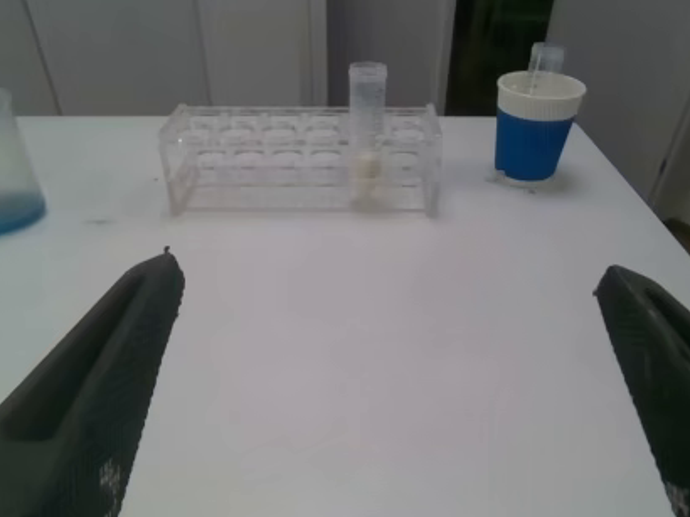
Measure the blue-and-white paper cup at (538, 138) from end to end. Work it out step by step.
Actual size ~ 9.6 cm
Endpoints: (537, 180), (542, 74)
Size in the image = sqrt((542 - 537)**2 + (180 - 74)**2) = 106 px
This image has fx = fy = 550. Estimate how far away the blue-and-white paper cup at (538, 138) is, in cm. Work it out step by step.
Distance = focal length * actual size / size in the image = 550 * 9.6 / 106 = 49.8 cm
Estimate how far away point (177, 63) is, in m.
1.324
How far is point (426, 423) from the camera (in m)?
0.308
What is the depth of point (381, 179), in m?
0.475
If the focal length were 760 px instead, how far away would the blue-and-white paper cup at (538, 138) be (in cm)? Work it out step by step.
Distance = focal length * actual size / size in the image = 760 * 9.6 / 106 = 68.8 cm
